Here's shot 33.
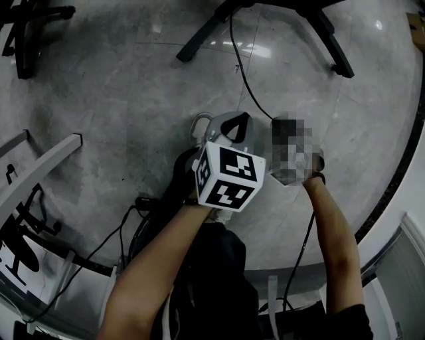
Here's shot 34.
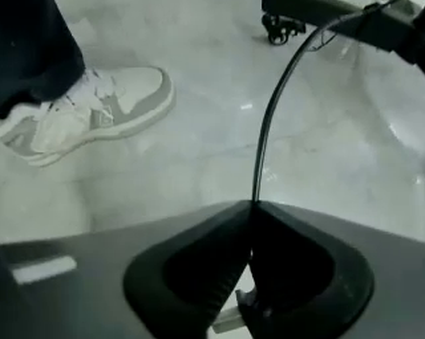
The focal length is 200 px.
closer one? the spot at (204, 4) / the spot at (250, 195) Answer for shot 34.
The spot at (250, 195)

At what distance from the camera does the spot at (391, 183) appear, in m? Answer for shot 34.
Approximately 0.244m

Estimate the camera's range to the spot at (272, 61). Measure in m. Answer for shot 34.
Approximately 0.297m

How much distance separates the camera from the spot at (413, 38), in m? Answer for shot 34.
Approximately 0.164m

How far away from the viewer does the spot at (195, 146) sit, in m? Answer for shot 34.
Approximately 0.271m

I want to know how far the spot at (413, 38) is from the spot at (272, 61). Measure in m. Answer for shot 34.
Approximately 0.248m

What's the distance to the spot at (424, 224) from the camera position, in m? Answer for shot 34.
Approximately 0.225m

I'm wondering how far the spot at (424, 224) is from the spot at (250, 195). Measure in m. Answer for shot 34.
Approximately 0.295m

